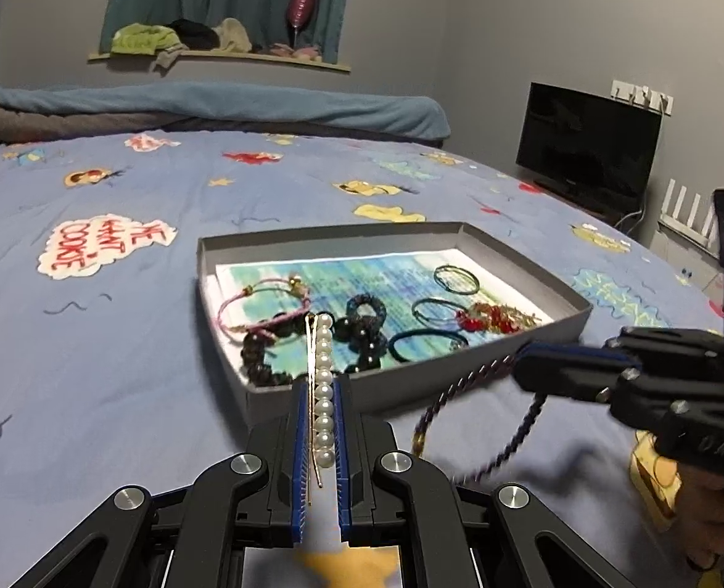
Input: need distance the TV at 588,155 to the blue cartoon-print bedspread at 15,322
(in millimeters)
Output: I get 1802 millimeters.
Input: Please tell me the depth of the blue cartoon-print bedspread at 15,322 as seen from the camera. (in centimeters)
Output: Around 19.2 centimeters.
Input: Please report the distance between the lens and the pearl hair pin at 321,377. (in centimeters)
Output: About 11.8 centimeters.
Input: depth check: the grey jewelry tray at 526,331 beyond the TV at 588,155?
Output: no
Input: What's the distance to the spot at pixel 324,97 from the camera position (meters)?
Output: Roughly 1.149 meters from the viewpoint.
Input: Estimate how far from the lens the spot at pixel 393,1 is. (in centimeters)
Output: 198.6 centimeters, roughly.
